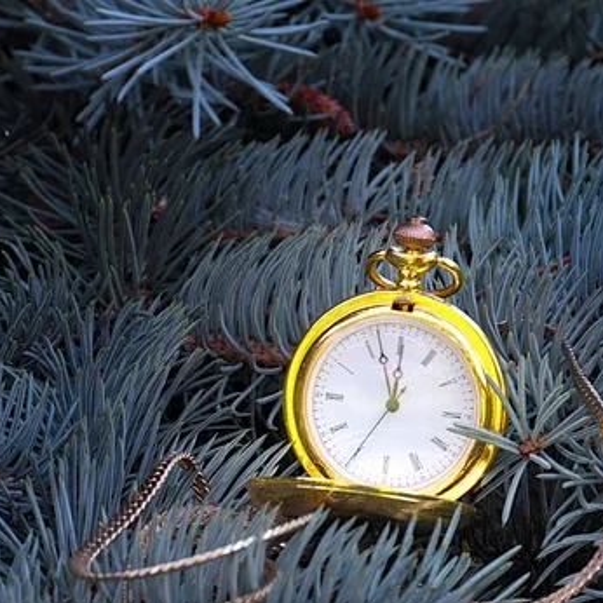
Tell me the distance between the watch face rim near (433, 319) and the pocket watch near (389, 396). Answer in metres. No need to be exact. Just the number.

0.02

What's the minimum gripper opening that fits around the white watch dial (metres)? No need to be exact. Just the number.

0.04

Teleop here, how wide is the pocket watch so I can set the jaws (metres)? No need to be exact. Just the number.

0.05

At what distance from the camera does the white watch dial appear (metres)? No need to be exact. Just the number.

0.42

